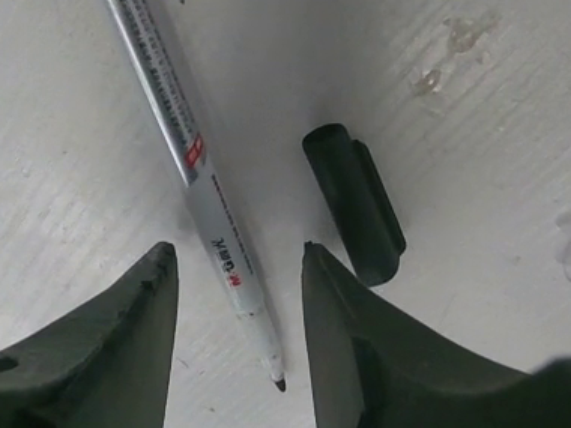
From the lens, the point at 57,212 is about 15.4 cm away.
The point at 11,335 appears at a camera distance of 17.9 cm.
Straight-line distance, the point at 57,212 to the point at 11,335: 5.2 cm.
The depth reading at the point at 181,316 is 17.1 cm.
